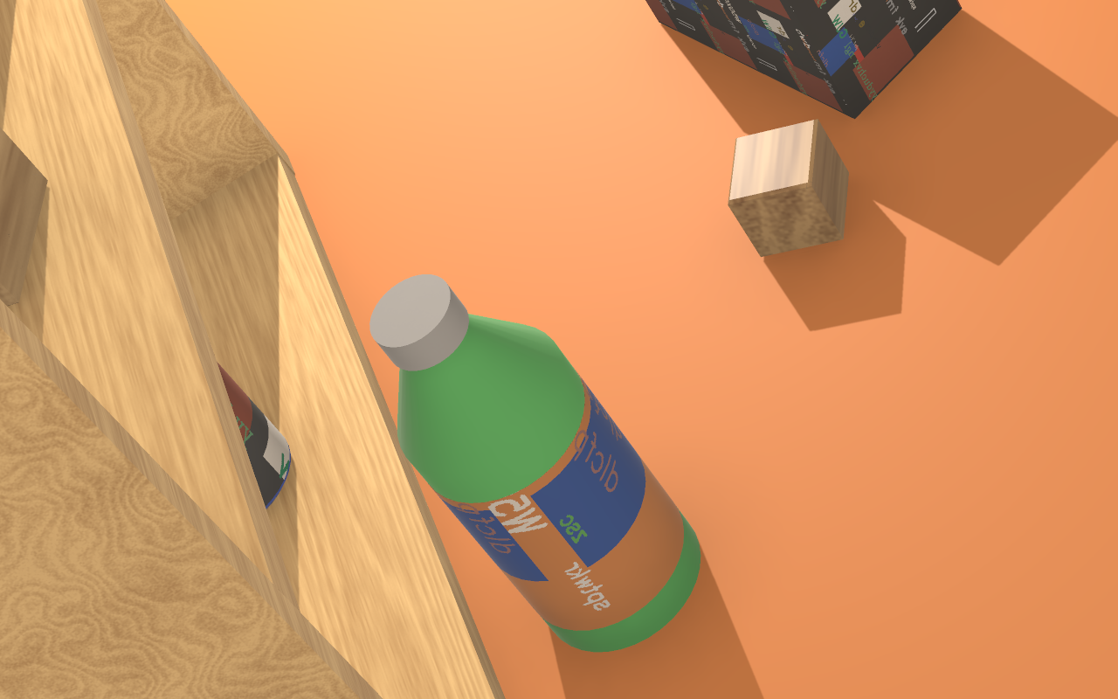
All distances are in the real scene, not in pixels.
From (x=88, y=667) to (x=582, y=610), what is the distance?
0.254 metres

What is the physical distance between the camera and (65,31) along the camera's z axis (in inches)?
38.74

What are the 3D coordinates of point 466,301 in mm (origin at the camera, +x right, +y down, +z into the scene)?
(-38, -20, 1115)

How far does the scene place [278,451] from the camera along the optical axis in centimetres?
106.7

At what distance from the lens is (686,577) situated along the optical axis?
96.0cm

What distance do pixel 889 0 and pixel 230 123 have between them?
0.311 metres

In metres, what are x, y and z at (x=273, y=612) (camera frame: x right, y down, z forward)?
(-0.079, 0.072, 0.739)

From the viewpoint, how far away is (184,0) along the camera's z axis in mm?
1353

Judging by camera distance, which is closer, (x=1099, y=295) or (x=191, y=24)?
(x=1099, y=295)

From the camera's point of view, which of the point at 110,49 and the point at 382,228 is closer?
the point at 110,49

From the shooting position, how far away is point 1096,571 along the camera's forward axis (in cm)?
89.0

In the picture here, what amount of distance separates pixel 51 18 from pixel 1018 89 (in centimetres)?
37.1

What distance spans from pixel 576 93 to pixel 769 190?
0.169 meters

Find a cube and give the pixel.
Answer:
(789,188)

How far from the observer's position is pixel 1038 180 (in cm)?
101.0

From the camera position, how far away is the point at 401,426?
35.60 inches

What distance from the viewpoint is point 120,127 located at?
3.050 ft

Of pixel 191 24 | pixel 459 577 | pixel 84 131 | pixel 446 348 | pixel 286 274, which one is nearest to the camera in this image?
pixel 446 348
